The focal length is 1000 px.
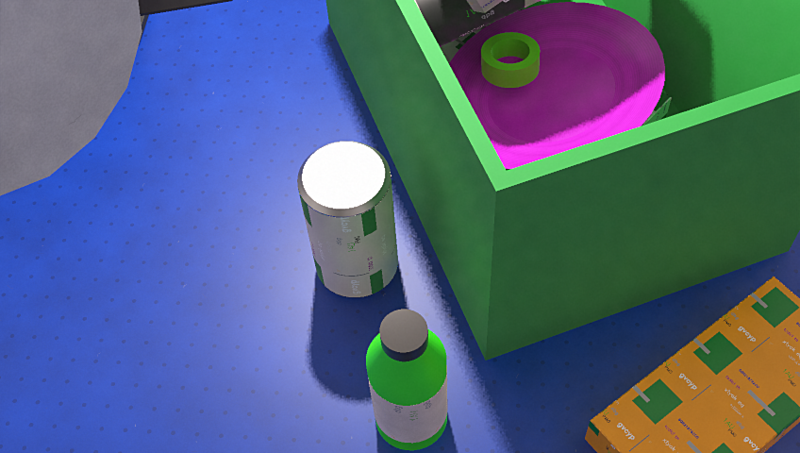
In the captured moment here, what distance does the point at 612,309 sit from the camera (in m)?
0.76

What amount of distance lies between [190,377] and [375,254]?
170 mm

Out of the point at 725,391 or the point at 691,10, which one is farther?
the point at 691,10

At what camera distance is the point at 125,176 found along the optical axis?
86.0 cm

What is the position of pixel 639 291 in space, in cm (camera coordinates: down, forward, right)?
(4.8, 74.9, 17.9)

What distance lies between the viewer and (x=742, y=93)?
0.60 metres

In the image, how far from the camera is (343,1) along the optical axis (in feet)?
2.75

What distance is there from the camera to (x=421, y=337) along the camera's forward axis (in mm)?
613

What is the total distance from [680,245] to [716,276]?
8.7 centimetres

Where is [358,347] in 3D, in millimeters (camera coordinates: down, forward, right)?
(92, 760, -32)

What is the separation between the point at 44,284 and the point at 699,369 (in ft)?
1.67

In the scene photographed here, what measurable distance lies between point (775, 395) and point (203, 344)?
419 mm

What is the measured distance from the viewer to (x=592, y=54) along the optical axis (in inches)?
32.85

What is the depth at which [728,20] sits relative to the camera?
0.75 meters

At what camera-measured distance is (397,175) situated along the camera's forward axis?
84.8cm

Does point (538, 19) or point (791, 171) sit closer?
point (791, 171)

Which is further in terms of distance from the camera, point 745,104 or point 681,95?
point 681,95
